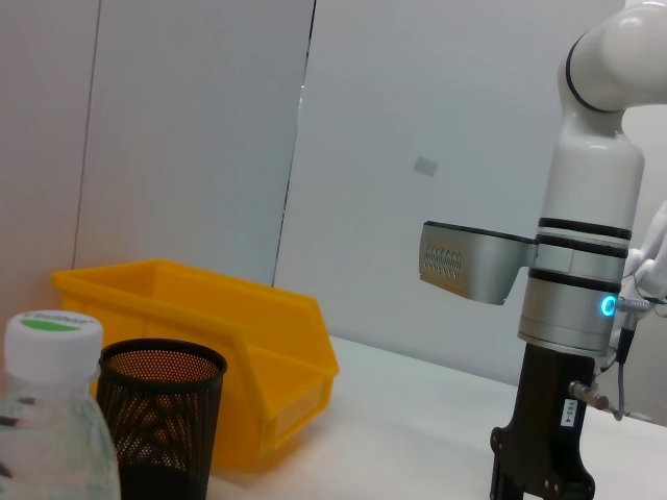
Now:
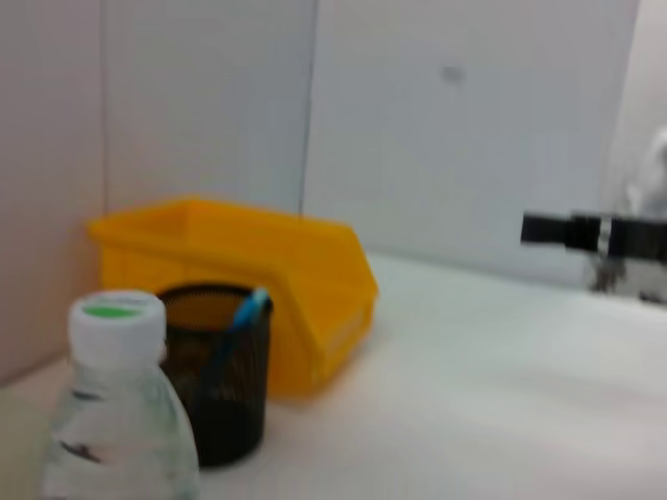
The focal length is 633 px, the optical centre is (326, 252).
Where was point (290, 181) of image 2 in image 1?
[264, 261]
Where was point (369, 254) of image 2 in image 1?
[336, 340]
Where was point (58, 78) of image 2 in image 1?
[45, 131]
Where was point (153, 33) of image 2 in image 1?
[144, 102]
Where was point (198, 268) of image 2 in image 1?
[157, 326]
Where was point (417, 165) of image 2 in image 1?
[390, 255]
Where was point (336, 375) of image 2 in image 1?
[287, 453]
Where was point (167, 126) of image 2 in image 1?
[146, 191]
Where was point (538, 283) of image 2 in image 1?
[502, 383]
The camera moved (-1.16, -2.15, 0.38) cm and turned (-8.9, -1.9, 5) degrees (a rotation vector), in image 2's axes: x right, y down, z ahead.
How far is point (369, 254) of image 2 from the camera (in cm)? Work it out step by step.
Match in image 1: (336, 340)
Lens distortion: small
With the camera's turn undone = (336, 340) rotated by (8.9, 1.9, -5) degrees = (360, 239)
Disparity in y = 239 − 254 = -15 px
Pixels from centre = 239 − 252 = -13 px
Depth = (focal length × move down − pixels from centre × move ahead) ÷ disparity = (633 × (-2.15) − (-13) × 0.38) ÷ (-15) = (-1360.95 − (-4.94)) ÷ (-15) = -1356.01 ÷ (-15) = 90.4 cm
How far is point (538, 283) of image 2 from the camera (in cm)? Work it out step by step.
Match in image 1: (502, 383)
Lens distortion: small
With the camera's turn undone = (502, 383) rotated by (8.9, 1.9, -5) degrees = (528, 267)
Disparity in y = 267 − 283 = -16 px
Pixels from centre = 267 − 252 = 15 px
Depth = (focal length × move down − pixels from centre × move ahead) ÷ disparity = (633 × (-2.15) − 15 × 0.38) ÷ (-16) = (-1360.95 − 5.7) ÷ (-16) = -1366.65 ÷ (-16) = 85.4 cm
